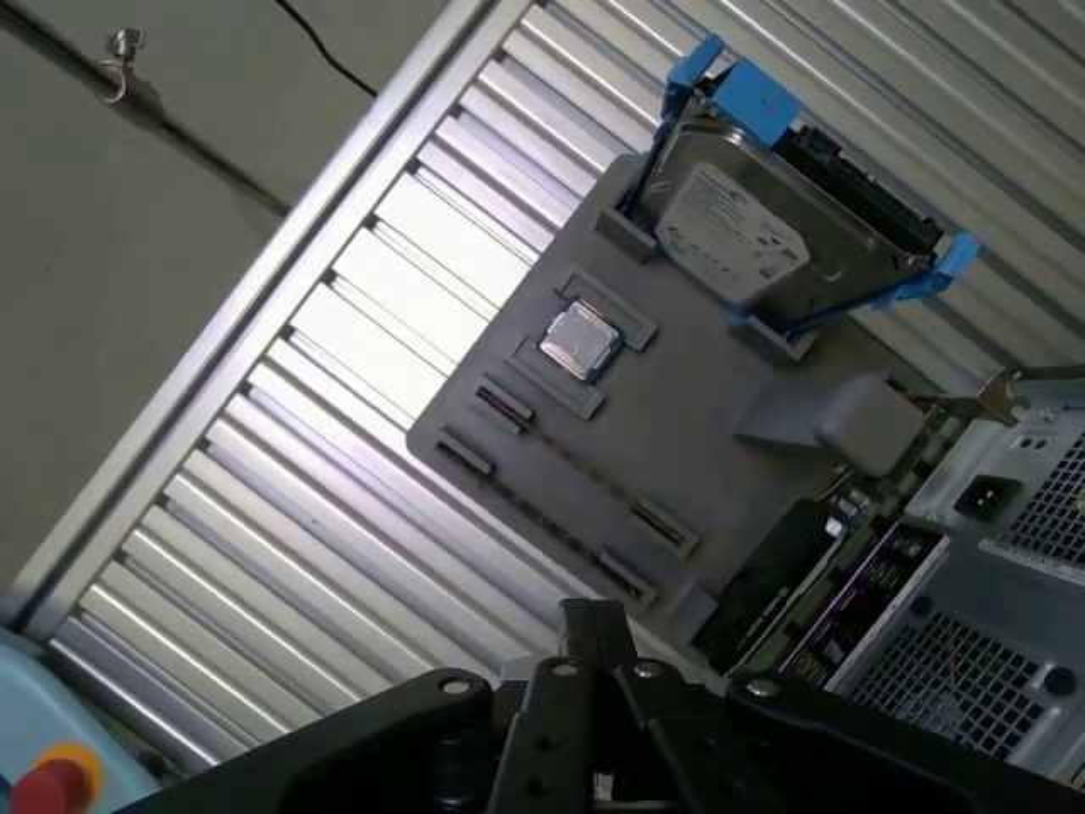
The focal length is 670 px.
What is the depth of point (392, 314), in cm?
38.0
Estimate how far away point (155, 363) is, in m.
1.159
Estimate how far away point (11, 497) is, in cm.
116.9
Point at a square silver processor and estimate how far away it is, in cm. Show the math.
Location: (578, 340)
Edges: (555, 319), (604, 362)
Span in the image = √((604 − 555)² + (362 − 319)²) = 65 px
Physical span ≈ 3.5 cm
Depth = focal length × physical span ÷ span in the image = 670 × 3.5 ÷ 65 = 36.1 cm
